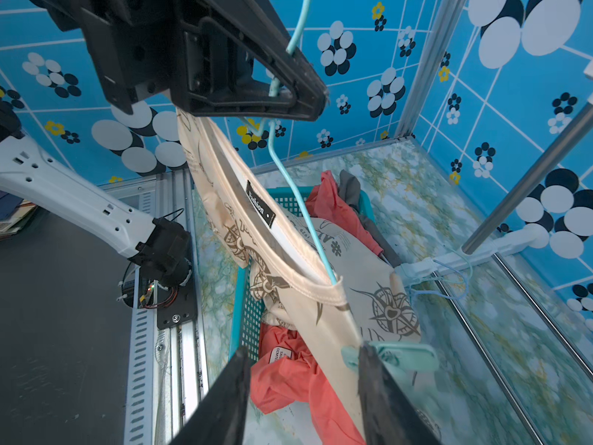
If the hand keeps moving straight where it points, how far until the fingertips are level with the teal basket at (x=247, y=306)? Report lengths in cm. Tell me briefly. -> 25.3 centimetres forward.
What lateral offset do the fingertips have to make up to be aligned with the teal basket? Report lengths in cm. Tell me briefly. -> Roughly 8.7 centimetres left for the teal basket.
